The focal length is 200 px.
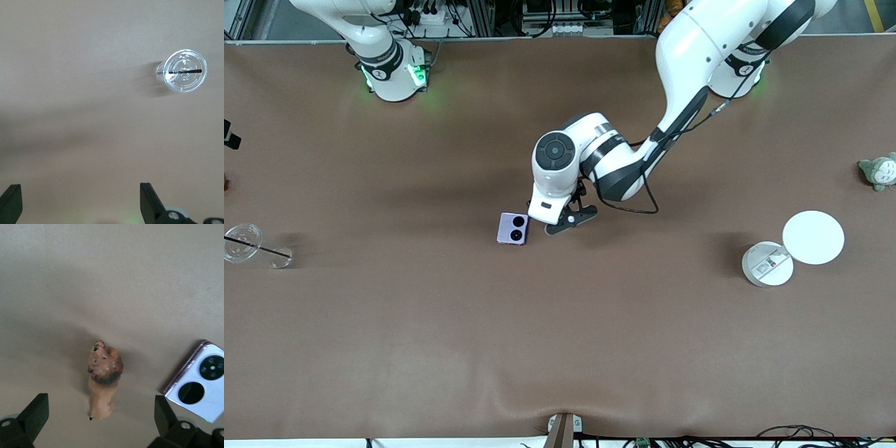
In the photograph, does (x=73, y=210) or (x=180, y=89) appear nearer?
(x=180, y=89)

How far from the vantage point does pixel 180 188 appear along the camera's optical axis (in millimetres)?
682

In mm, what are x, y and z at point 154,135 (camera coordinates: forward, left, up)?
(642, -132, -73)

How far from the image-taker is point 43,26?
0.562m

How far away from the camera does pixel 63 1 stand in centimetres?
55.1

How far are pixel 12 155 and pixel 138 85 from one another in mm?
463

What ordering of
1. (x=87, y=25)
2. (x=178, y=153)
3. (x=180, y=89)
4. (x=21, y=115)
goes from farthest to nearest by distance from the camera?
(x=178, y=153), (x=21, y=115), (x=87, y=25), (x=180, y=89)

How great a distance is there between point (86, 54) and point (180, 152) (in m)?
0.420

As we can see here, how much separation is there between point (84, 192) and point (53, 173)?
0.121 meters

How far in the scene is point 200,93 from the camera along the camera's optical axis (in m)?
0.621

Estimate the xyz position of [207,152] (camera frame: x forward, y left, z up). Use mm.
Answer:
(660, -301, -128)

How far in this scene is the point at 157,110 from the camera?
2.055ft

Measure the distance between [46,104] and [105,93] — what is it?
18.6cm

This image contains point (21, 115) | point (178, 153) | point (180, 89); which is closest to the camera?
point (180, 89)

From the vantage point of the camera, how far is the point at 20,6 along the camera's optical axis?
21.59 inches

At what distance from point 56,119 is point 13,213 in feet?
1.654

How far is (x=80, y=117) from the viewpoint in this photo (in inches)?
24.41

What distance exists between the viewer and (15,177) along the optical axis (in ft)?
2.142

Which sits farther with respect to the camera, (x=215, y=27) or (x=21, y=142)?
(x=21, y=142)

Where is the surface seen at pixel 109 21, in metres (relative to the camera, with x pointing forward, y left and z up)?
(0.567, 0.008, 0.256)

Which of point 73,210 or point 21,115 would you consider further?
point 73,210

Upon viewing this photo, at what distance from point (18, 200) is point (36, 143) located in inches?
20.73

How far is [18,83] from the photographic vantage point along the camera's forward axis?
591 millimetres
